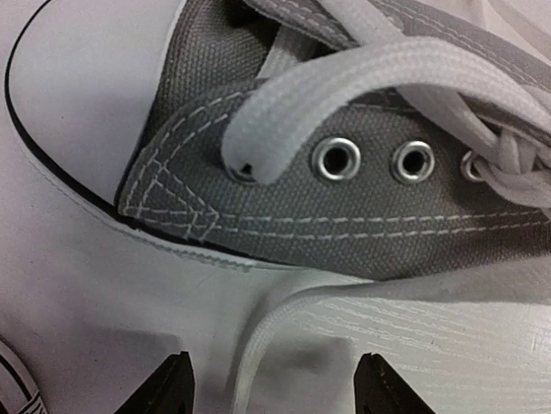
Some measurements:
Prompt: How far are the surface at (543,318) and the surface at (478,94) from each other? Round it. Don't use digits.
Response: Twelve centimetres

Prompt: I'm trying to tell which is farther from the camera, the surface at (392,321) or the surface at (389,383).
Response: The surface at (392,321)

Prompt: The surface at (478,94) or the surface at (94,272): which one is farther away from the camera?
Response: The surface at (94,272)

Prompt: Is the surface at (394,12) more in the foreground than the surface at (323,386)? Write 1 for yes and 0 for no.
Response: 1

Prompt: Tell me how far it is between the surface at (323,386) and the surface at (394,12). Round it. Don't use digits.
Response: Eleven centimetres

